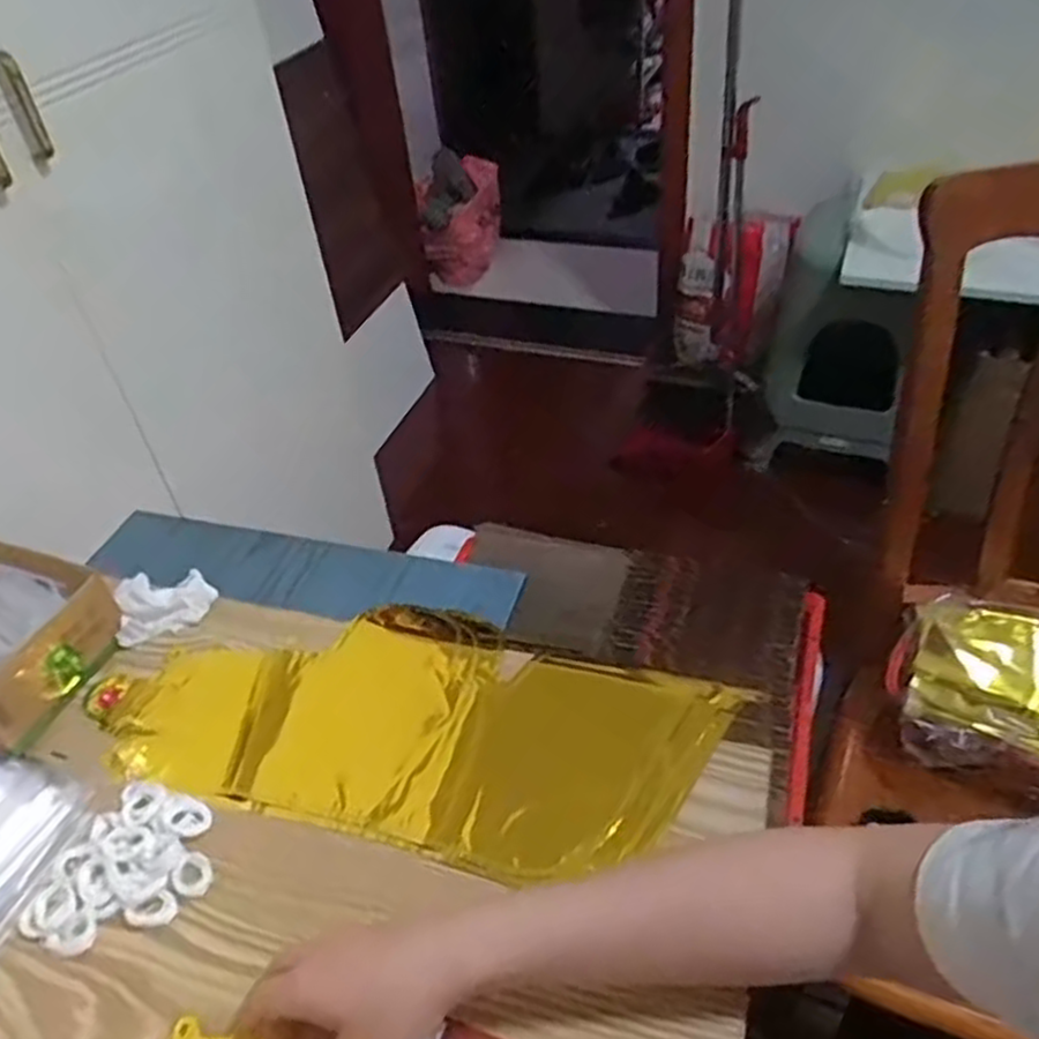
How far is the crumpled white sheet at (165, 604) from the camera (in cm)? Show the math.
Edges: (119, 623), (218, 592)
Actual size ~ 8.2 cm
Size in pixels = sqrt((218 - 119)**2 + (623 - 592)**2) = 104 px
Focal length ~ 840 px
Distance = focal length * actual size / size in pixels = 840 * 8.2 / 104 = 66.2 cm
